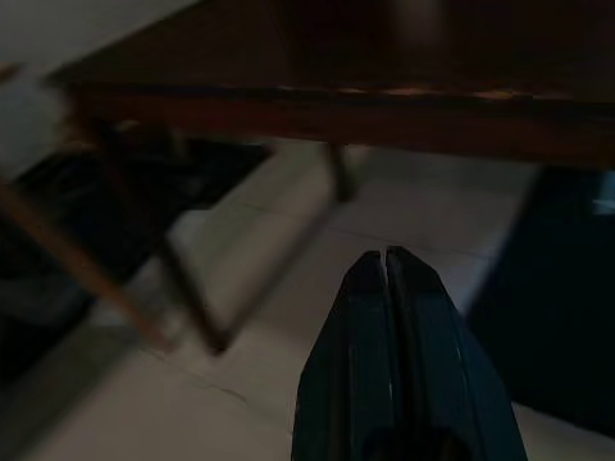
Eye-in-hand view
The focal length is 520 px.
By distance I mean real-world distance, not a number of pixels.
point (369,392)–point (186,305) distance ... 101.6 cm
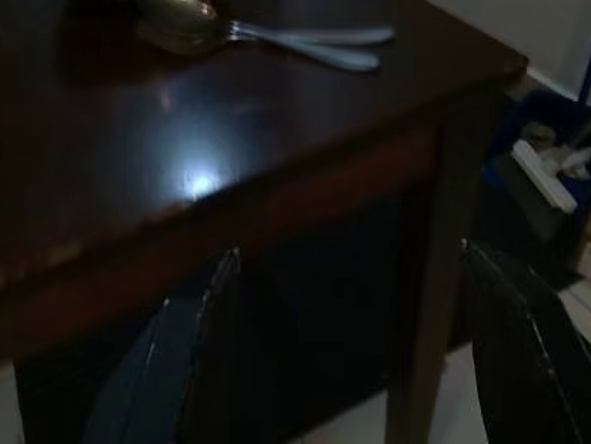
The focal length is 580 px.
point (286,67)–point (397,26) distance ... 9.3 cm
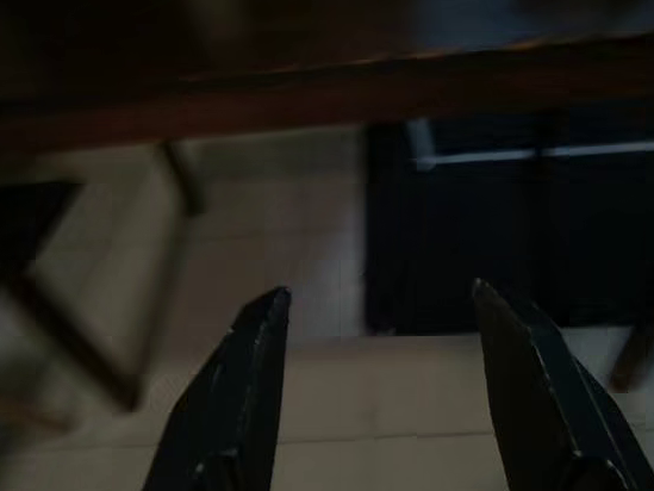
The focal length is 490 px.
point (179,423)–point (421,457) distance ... 85.4 cm
